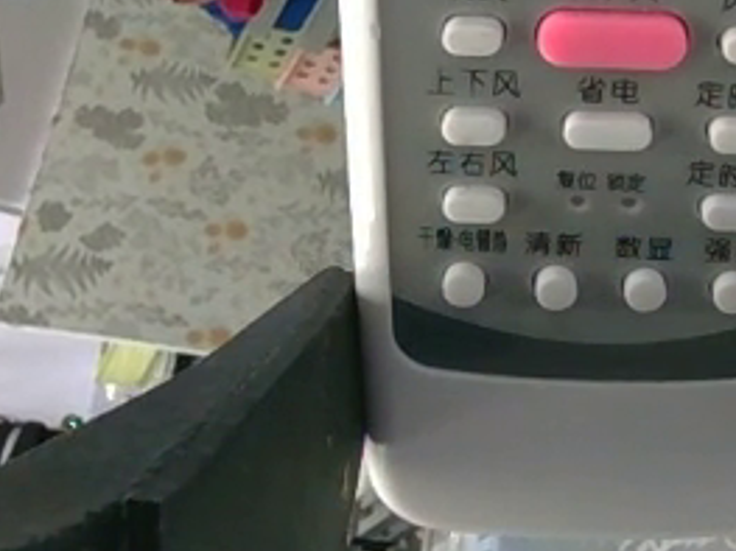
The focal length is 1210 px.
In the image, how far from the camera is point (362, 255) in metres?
0.131

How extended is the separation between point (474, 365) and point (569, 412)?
0.039ft

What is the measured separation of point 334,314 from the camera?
127 millimetres

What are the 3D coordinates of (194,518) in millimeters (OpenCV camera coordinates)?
(-11, 16, 88)

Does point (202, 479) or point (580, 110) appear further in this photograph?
point (580, 110)

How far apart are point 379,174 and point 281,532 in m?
0.036

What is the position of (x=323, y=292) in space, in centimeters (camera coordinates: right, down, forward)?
(-0.4, 0.2, 13.4)

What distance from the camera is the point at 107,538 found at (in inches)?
2.95

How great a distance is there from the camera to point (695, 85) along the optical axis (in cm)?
11.3

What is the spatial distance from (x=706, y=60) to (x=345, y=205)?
7.322 ft

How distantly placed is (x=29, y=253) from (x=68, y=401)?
3.229 feet

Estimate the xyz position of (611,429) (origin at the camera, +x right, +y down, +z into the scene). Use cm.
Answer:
(2.7, 1.7, 13.4)

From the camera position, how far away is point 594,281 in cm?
12.5

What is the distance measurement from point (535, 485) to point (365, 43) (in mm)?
55

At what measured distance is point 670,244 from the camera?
12.2cm

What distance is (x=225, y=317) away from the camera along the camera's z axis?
2226mm

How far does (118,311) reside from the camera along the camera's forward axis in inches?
86.22

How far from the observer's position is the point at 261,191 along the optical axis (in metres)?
2.319

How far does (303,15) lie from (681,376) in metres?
0.679
